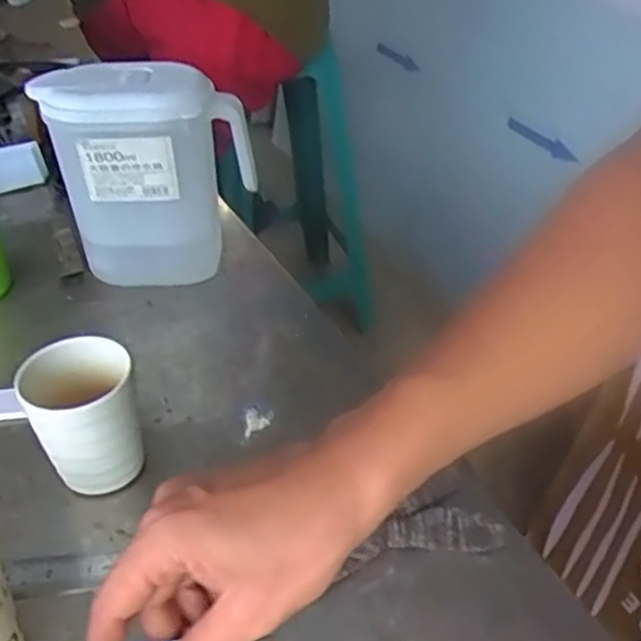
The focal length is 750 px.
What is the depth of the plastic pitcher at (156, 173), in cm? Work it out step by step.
Edge pixels: (30, 80), (212, 276)
Real size ~ 25.3 cm
Size in the image = sqrt((212 - 30)**2 + (276 - 80)**2) = 267 px
Distance from the camera = focal length * real size / size in the image = 750 * 25.3 / 267 = 71.1 cm
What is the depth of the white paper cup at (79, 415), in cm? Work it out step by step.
Edge pixels: (81, 335), (81, 495)
Real size ~ 11.0 cm
Size in the image = 495 - 335 = 160 px
Distance from the camera = focal length * real size / size in the image = 750 * 11.0 / 160 = 51.6 cm
